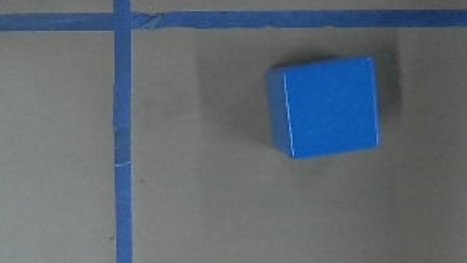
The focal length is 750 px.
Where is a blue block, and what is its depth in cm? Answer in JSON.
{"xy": [322, 100], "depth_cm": 40.6}
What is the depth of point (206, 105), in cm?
45.4
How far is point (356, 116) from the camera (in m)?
0.408
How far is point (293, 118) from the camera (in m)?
0.408
